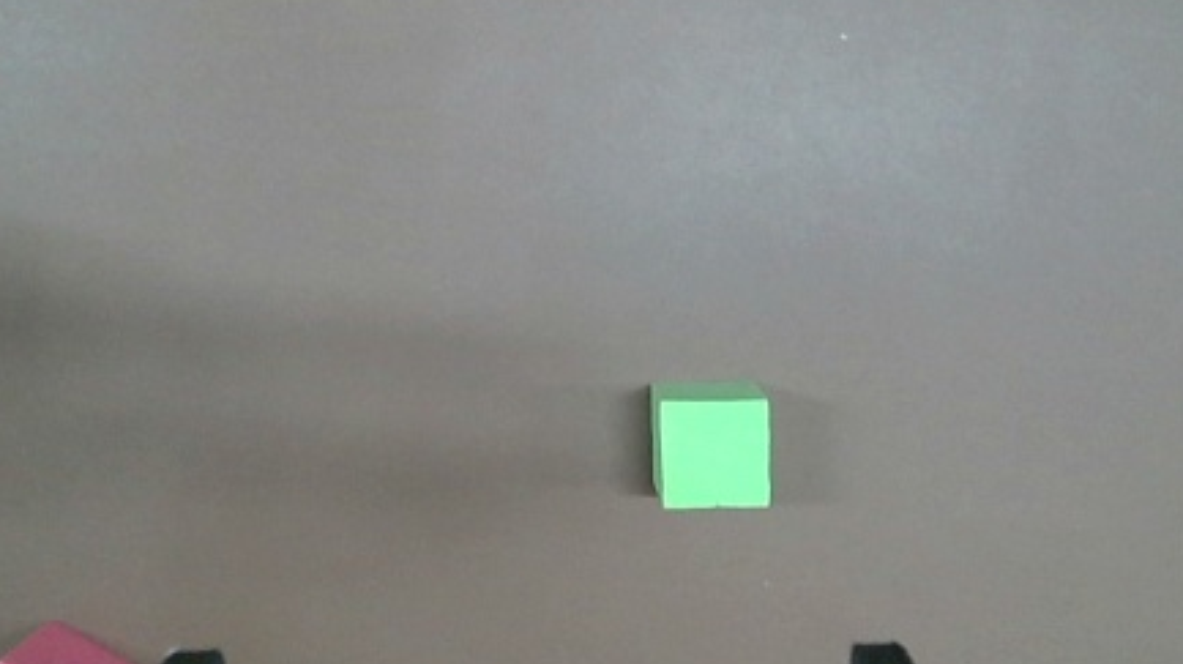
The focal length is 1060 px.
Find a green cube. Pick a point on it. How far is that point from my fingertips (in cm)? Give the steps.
Where the fingertips would meet: pixel (543, 660), depth: about 16.4 cm
Green cube: pixel (711, 427), depth: about 57.0 cm
Forward = object depth - fingertip depth = 57.0 - 16.4 = 40.6 cm
Right of the fingertips: about 6.4 cm
Down from the fingertips: about 2.2 cm
Straight-line distance = sqrt(forward^2 + right^2 + down^2) = sqrt(40.6^2 + 6.4^2 + 2.2^2) = 41.2 cm
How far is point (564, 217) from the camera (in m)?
0.620
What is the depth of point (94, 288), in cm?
62.4
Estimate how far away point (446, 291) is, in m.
0.624
